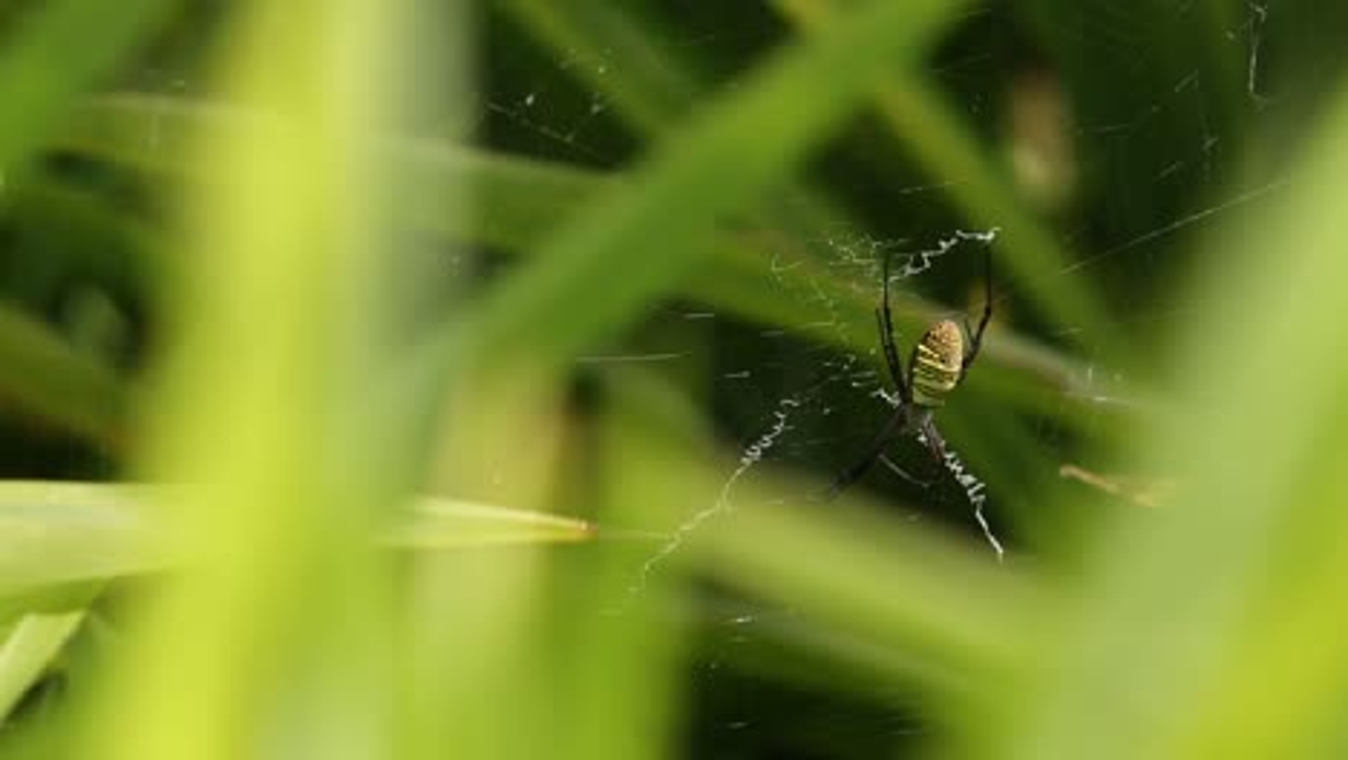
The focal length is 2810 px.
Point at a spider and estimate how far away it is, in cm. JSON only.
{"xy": [920, 378], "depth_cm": 40.6}
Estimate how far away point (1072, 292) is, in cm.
40.5
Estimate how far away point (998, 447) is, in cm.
40.4
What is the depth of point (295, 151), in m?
0.25
